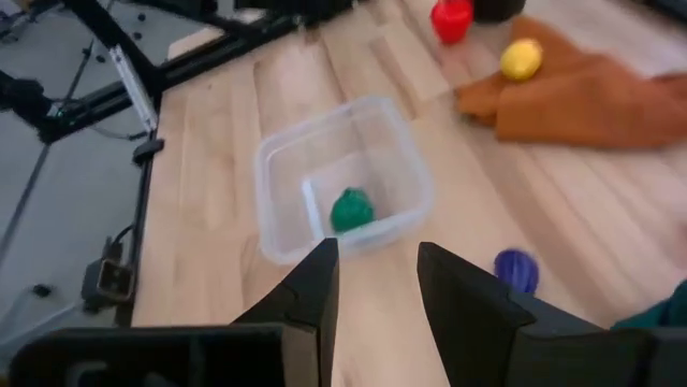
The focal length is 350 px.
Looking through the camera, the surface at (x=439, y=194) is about 38.2 cm away.
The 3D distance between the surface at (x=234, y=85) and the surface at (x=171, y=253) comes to 32.5 cm.
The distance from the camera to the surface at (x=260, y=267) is 40.1 cm.
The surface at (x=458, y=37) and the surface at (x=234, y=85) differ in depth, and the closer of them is the surface at (x=458, y=37).
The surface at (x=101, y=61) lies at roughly 332.3 cm from the camera.
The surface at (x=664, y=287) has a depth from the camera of 27.6 cm.
